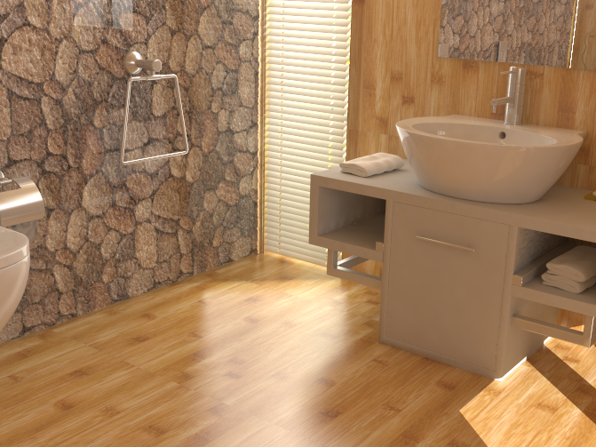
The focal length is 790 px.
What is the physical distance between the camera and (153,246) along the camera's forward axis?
321 centimetres

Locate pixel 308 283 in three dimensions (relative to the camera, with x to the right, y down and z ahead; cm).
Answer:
(5, 26, 340)

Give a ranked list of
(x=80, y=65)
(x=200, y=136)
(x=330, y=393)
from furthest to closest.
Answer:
(x=200, y=136) → (x=80, y=65) → (x=330, y=393)

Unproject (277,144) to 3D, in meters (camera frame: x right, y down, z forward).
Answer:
(-0.09, -0.36, 3.58)

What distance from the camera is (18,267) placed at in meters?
2.16

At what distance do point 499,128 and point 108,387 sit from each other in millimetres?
1576

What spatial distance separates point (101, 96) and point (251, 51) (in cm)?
81

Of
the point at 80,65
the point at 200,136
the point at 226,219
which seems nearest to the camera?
the point at 80,65

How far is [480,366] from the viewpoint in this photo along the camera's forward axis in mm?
2584

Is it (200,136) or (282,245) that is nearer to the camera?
(200,136)

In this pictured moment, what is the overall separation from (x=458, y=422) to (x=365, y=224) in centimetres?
99

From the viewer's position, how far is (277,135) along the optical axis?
11.8 feet

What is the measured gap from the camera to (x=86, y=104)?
283cm

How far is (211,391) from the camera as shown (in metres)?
2.47

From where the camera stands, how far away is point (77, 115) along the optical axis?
281cm

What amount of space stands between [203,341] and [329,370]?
0.49 meters

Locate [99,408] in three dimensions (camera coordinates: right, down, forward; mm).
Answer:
(-583, 546, 2363)

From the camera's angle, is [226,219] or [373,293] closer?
[373,293]

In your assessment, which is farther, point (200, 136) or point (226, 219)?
point (226, 219)

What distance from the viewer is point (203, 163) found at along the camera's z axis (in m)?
3.34

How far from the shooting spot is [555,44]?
106 inches

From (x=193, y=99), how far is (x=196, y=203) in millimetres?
435

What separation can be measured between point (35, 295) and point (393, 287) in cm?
125
